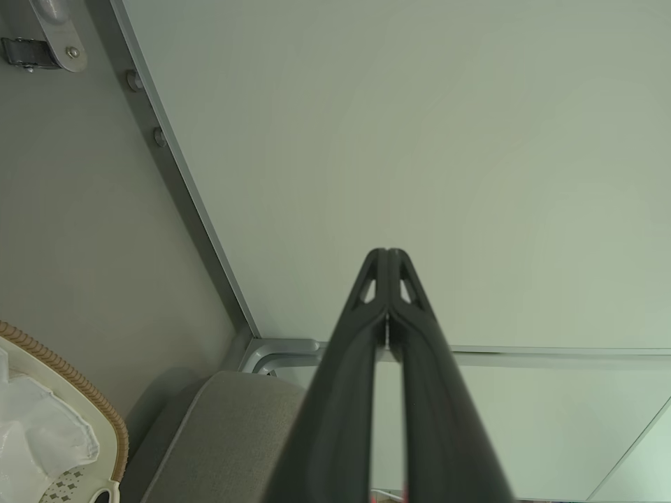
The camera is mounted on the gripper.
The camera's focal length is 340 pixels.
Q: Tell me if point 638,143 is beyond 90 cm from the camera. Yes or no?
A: no
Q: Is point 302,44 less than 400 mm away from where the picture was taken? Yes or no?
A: no
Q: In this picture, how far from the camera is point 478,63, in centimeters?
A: 44.8 cm
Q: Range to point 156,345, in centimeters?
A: 68.9 cm
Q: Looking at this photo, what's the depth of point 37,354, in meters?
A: 0.346 m
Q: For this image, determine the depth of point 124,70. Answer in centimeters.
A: 61.2 cm
